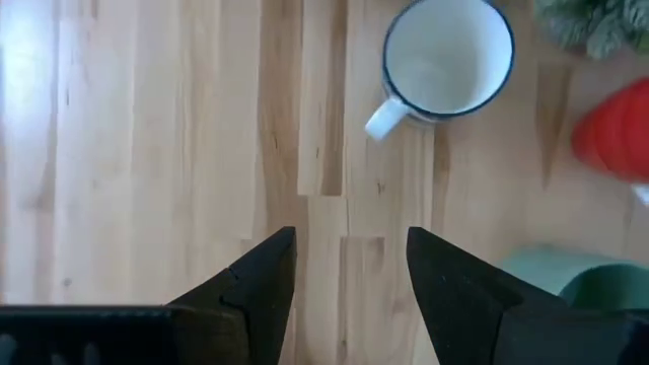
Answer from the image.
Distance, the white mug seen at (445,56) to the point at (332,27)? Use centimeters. 14.6 centimeters
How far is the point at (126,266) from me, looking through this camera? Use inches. 13.7 inches
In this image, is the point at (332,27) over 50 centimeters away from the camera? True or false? false
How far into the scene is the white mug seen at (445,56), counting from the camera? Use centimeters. 22.3 centimeters
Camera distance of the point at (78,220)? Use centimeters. 35.1 centimeters
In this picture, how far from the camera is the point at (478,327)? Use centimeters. 6.7 centimeters
